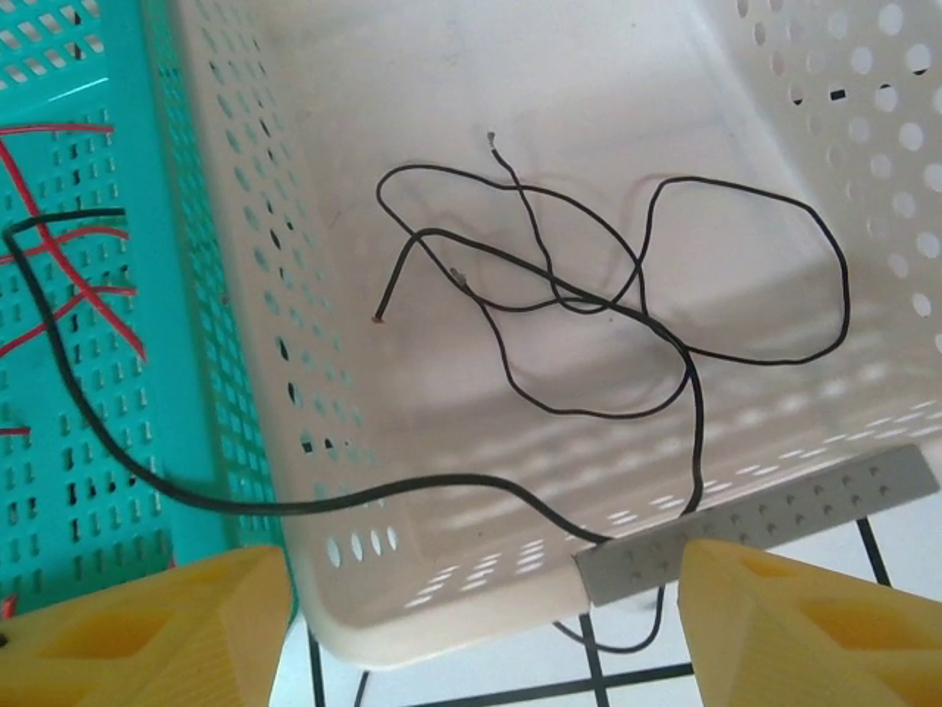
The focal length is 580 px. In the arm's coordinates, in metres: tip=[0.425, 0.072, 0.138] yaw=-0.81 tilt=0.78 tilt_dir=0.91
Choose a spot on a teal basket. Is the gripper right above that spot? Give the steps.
Teal basket: pixel (86, 529)
Going straight down, the gripper lands at: (513, 564)
Gap right in the picture ~ -0.181 m
Gap up in the picture ~ 0.012 m
Picture right, in the arm's axes = (cos(yaw), sin(yaw)) = (cos(-0.81), sin(-0.81)) = (0.689, -0.724)
Picture up, in the arm's axes = (-sin(yaw), cos(yaw)) = (0.724, 0.689)
Move = gap right * picture right + gap up * picture up = -0.181 * (0.689, -0.724) + 0.012 * (0.724, 0.689) = (-0.116, 0.139) m
New position = tip + move = (0.425, 0.072) + (-0.116, 0.139) = (0.309, 0.211) m
Length of the move = sqrt((-0.116)**2 + 0.139**2) = 0.181 m
Lined up (within 0.02 m)? 0.181 >= 0.02, so no
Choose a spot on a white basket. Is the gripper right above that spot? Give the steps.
White basket: pixel (805, 99)
Going straight down, the gripper lands at: (513, 564)
Gap right in the picture ~ 0.110 m
Gap up in the picture ~ 0.159 m
Picture right, in the arm's axes = (cos(yaw), sin(yaw)) = (cos(-0.81), sin(-0.81)) = (0.689, -0.724)
Picture up, in the arm's axes = (-sin(yaw), cos(yaw)) = (0.724, 0.689)
Move = gap right * picture right + gap up * picture up = 0.110 * (0.689, -0.724) + 0.159 * (0.724, 0.689) = (0.191, 0.030) m
New position = tip + move = (0.425, 0.072) + (0.191, 0.030) = (0.616, 0.102) m
Length of the move = sqrt(0.191**2 + 0.030**2) = 0.193 m
Lined up (within 0.02 m)? 0.193 >= 0.02, so no
